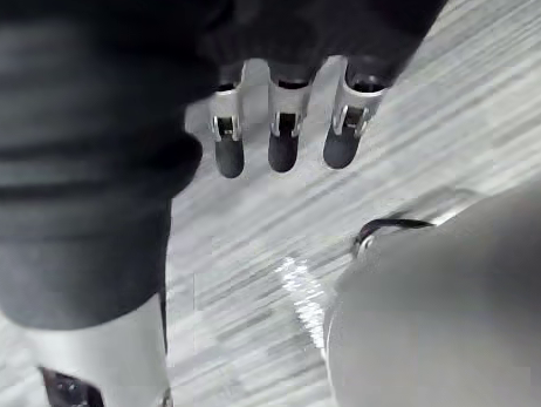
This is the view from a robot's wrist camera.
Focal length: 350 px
In camera coordinates, the spot at (122, 263) has a depth of 6.0 centimeters.
Between the spot at (449, 110) and the spot at (224, 230), the object deeper in the scene is the spot at (224, 230).
Looking at the spot at (445, 157) and the spot at (402, 13), the one further back is the spot at (445, 157).
From where the picture was taken, the spot at (521, 69) is about 56.5 centimeters away.
The spot at (310, 58) sits 8.5 centimeters from the camera.
Between the spot at (521, 69) and the spot at (402, 13), the distance is 62.5 centimeters.
